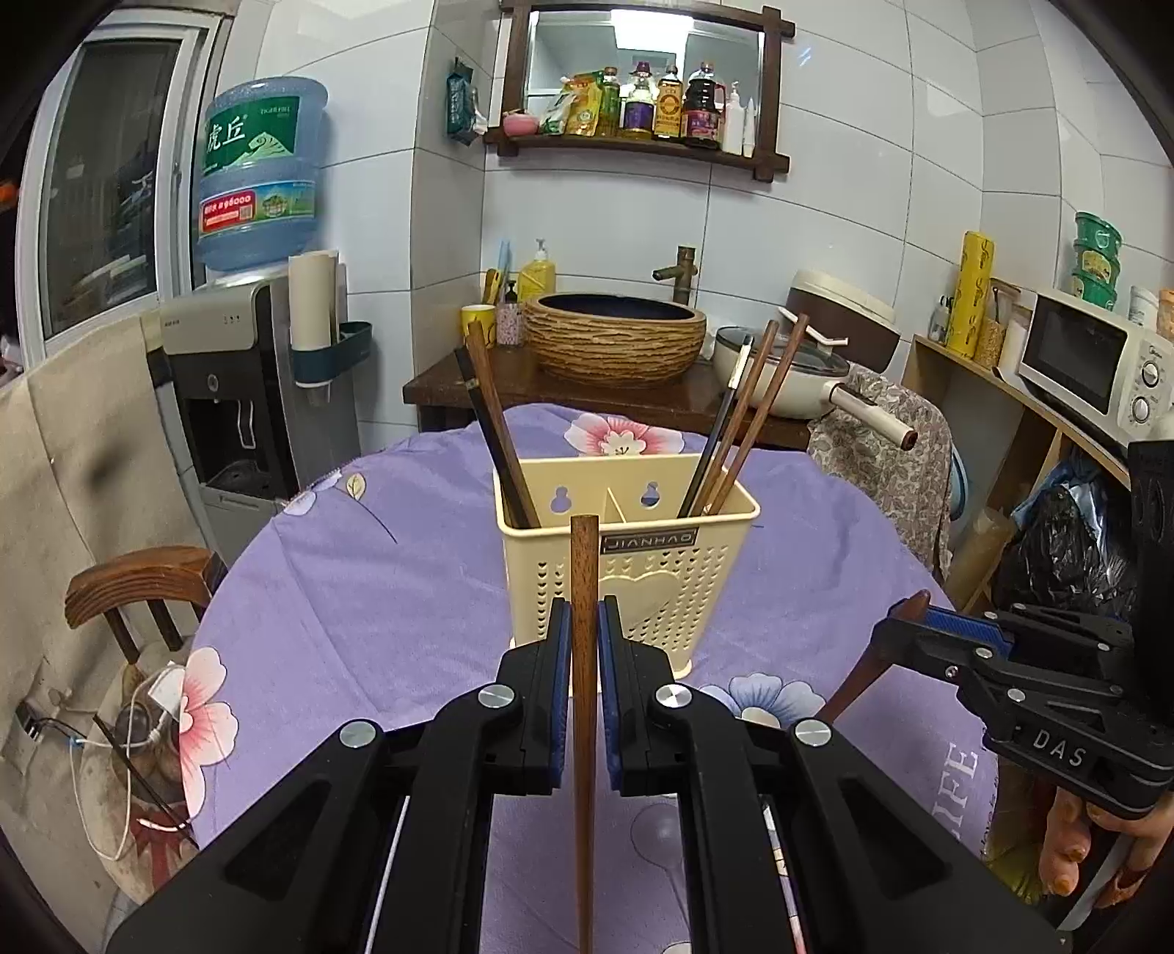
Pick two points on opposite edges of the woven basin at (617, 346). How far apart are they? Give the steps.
Physical size ≈ 35.5 cm
Edges: (523, 333), (700, 348)
Apparent size = √((700 - 523)² + (348 - 333)²) = 178 px
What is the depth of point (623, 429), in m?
0.624
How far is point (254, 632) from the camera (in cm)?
29.8
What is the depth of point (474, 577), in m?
0.393
